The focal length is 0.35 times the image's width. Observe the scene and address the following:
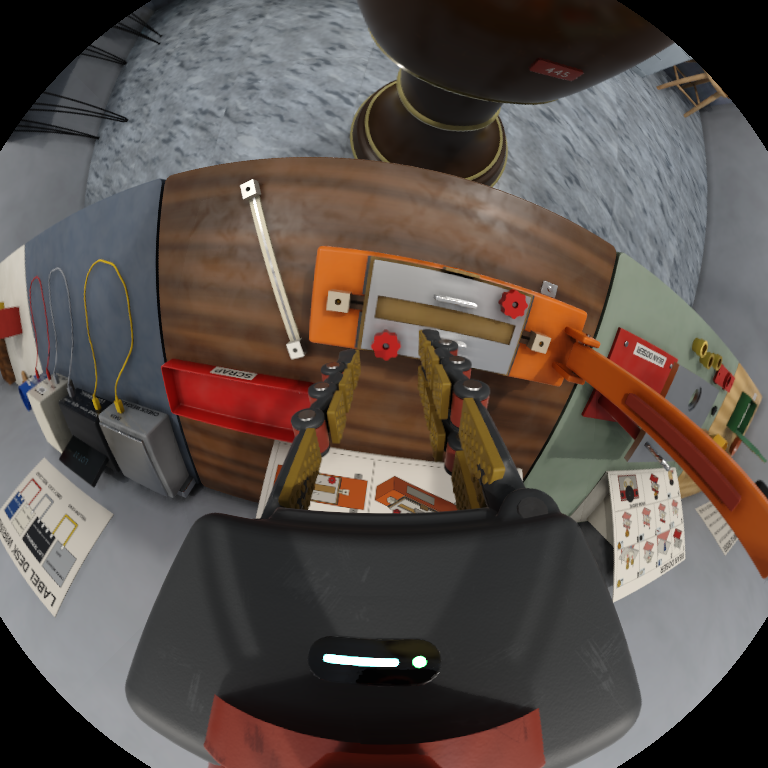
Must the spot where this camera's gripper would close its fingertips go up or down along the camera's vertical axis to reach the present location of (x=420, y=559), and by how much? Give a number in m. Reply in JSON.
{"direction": "down", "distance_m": 0.038}

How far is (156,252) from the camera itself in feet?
0.87

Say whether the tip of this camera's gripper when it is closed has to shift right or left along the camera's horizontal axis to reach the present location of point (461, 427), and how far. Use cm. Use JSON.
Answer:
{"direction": "right", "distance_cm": 2.6}

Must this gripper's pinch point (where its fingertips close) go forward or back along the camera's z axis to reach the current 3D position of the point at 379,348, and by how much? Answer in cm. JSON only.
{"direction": "forward", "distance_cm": 7.7}

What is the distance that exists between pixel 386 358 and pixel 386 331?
0.083ft

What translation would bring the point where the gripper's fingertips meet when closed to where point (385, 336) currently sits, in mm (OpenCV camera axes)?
(-2, -36, 71)

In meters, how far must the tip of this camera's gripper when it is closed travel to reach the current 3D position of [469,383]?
0.07

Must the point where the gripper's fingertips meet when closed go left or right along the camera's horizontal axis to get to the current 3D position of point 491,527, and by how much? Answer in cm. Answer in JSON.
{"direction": "right", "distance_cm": 1.8}

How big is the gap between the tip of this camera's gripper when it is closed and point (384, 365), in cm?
17.4

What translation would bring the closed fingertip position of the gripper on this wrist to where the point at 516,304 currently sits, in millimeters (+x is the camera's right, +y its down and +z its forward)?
(121, -68, 57)

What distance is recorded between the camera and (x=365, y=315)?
0.822ft

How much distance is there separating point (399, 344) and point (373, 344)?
2.4 cm

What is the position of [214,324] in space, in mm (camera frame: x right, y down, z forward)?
(-234, -82, 317)

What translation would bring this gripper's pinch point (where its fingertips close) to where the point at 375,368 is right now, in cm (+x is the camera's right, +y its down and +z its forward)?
(-1.4, -1.3, 17.5)

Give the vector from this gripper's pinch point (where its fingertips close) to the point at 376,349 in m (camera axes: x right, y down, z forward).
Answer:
(-0.010, -0.025, 0.077)

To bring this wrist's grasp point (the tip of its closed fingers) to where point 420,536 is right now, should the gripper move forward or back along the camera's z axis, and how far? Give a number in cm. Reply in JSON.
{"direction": "back", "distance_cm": 12.3}

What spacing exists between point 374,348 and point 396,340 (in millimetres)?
21

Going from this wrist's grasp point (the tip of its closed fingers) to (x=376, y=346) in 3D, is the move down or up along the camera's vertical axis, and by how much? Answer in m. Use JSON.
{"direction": "up", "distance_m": 0.027}

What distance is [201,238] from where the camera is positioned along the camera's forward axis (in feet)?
0.86

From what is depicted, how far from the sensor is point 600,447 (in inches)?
16.05
